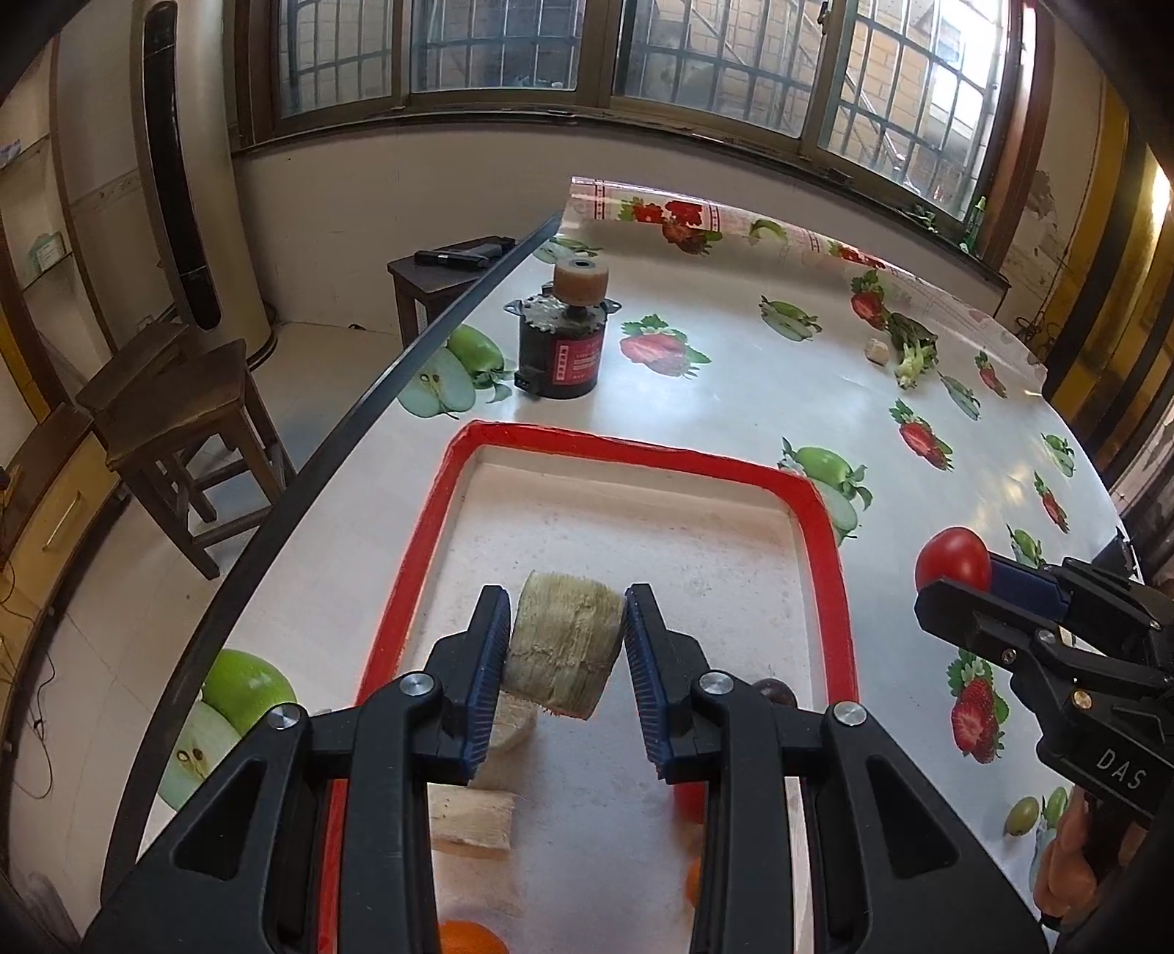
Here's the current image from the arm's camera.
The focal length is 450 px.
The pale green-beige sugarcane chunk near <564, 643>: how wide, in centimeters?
Around 2.7 cm, I'd say.

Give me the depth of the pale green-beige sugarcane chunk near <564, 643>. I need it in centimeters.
About 10.3 cm.

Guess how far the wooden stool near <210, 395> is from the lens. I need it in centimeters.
Maybe 70.3 cm.

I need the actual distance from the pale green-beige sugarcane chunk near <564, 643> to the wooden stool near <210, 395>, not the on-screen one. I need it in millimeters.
Somewhere around 962 mm.

